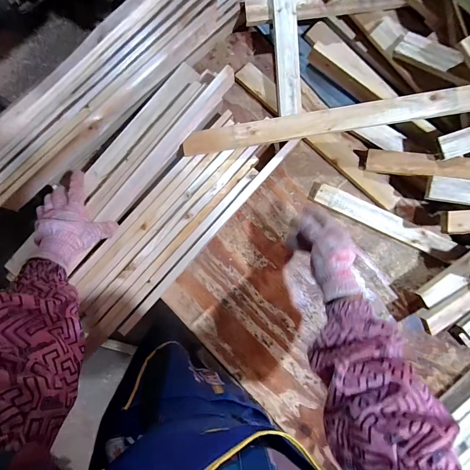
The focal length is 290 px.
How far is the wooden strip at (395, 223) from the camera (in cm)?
56.4
